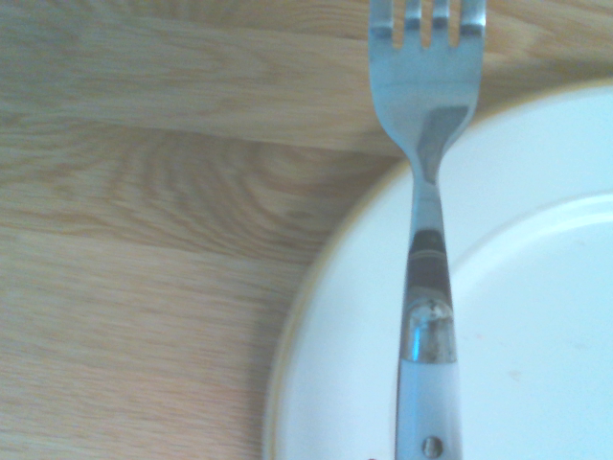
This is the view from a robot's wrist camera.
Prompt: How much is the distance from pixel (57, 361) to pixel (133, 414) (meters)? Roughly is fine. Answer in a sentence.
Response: Taking depth into account, pixel (57, 361) and pixel (133, 414) are 0.04 m apart.

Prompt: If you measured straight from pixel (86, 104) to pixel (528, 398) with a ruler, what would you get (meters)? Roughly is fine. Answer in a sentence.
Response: Pixel (528, 398) lies at a distance from pixel (86, 104) of about 0.21 m.

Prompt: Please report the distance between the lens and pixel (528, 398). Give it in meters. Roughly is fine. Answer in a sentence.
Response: Judging by eye, pixel (528, 398) is 0.21 m from the camera.

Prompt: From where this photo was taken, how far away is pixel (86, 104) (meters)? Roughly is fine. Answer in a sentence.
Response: The estimated depth of pixel (86, 104) from the camera is 0.25 m.

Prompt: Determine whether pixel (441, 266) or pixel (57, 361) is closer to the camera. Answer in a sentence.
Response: Between pixel (441, 266) and pixel (57, 361), the one that comes first in depth is pixel (441, 266).

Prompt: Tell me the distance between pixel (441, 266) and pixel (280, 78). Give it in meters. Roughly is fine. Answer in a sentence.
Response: In the real scene, pixel (441, 266) and pixel (280, 78) are separated by 0.14 m, point to point.

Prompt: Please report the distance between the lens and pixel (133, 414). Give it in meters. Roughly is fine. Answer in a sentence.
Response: The depth of pixel (133, 414) is 0.22 m.

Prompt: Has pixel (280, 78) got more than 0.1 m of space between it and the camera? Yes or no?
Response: yes

